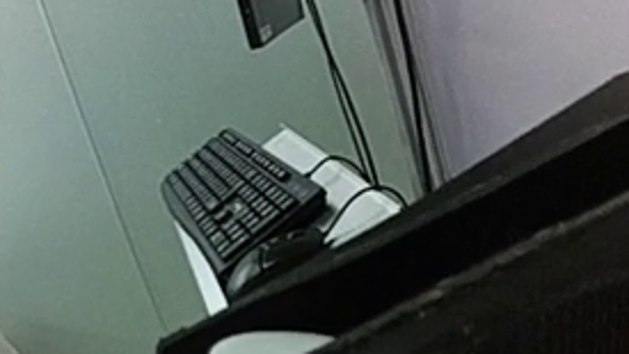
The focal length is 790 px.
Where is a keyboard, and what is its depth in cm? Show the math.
Pixel: (234, 197)
Endpoints: (188, 233), (284, 162)
Apparent size = sqrt((284 - 188)^2 + (233 - 162)^2) = 119 px
Physical size: about 13.6 cm
Depth = focal length * physical size / apparent size = 790 * 13.6 / 119 = 90.3 cm
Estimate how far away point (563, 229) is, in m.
0.06
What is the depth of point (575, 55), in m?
0.62
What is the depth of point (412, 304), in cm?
6.5
